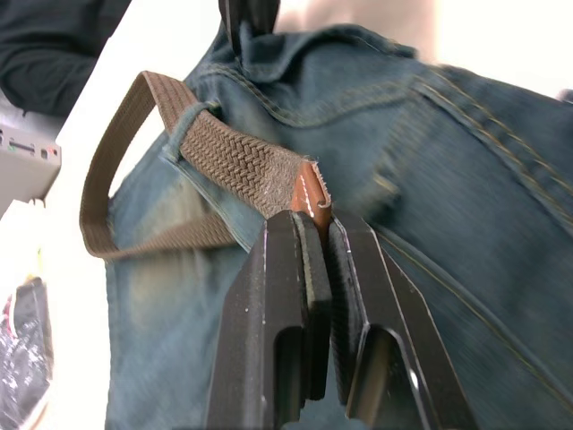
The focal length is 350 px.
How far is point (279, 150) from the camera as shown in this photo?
0.14 m

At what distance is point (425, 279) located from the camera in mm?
123

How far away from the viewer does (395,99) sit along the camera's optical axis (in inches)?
5.99

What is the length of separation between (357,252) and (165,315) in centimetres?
20.2

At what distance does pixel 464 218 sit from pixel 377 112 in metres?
0.06

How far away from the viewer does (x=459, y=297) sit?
4.53 inches

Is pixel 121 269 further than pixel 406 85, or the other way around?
pixel 121 269

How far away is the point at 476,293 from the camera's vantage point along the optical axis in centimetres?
11.3

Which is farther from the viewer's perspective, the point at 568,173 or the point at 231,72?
the point at 231,72

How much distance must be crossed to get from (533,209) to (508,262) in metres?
0.02

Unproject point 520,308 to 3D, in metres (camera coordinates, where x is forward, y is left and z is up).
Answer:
(0.106, -0.072, -0.029)

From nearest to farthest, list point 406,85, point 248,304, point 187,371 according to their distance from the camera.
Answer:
point 248,304
point 406,85
point 187,371

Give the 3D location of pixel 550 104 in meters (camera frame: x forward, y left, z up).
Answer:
(0.114, -0.087, 0.036)

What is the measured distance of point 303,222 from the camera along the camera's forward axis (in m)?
0.08

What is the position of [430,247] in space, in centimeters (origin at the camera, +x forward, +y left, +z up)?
(12.6, -5.3, -1.2)

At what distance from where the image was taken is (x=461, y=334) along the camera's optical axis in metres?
0.11

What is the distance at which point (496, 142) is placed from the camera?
120 mm

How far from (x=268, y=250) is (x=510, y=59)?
147 millimetres

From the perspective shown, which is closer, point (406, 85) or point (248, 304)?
point (248, 304)

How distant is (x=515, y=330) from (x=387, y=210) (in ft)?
0.19

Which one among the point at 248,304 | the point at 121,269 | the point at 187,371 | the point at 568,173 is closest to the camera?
the point at 248,304

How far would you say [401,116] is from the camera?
0.482 feet

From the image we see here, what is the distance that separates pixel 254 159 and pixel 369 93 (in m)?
0.06
